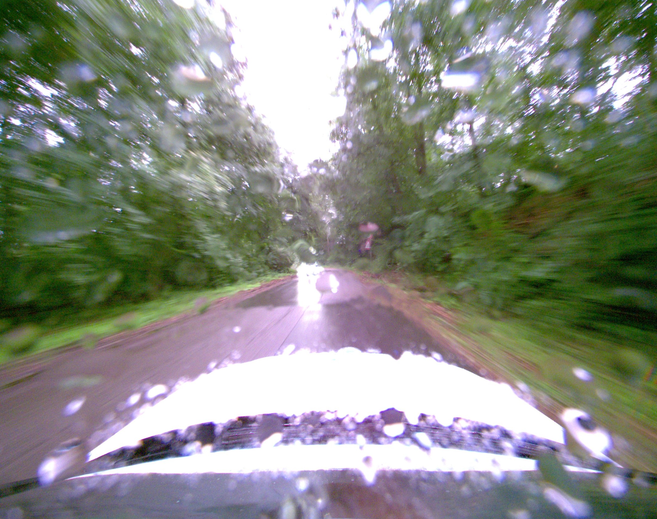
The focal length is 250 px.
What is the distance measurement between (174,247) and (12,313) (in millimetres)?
7450

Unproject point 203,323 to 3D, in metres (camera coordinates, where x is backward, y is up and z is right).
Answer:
(-6.59, -1.65, -3.26)

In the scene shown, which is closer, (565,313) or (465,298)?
(565,313)

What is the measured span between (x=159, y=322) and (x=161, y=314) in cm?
79

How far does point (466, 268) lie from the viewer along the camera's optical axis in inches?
398

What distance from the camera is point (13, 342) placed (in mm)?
4837

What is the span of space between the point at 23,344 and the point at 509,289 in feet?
38.3

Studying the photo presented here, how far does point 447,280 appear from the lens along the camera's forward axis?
11.7m

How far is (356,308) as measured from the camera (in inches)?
300

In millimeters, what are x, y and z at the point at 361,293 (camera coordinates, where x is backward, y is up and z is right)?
(-11279, -1528, 1533)

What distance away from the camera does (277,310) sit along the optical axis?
780cm

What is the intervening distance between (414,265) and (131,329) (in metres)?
14.5

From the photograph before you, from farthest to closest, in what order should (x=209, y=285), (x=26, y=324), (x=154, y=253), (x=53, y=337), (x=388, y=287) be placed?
(x=209, y=285) > (x=388, y=287) > (x=154, y=253) > (x=26, y=324) > (x=53, y=337)

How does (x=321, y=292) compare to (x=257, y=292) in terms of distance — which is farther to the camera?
(x=257, y=292)

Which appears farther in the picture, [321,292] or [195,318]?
[321,292]

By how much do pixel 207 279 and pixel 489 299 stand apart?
52.7 feet

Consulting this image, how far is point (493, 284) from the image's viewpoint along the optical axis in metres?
8.39

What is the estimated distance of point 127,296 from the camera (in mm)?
11758

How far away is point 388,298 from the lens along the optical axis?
30.7ft

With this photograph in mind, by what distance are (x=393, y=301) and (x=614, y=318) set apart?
5225 millimetres

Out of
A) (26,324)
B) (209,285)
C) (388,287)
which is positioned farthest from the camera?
(209,285)

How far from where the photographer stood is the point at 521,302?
6.03 meters

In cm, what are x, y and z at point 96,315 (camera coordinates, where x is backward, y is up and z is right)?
(-824, -178, -753)
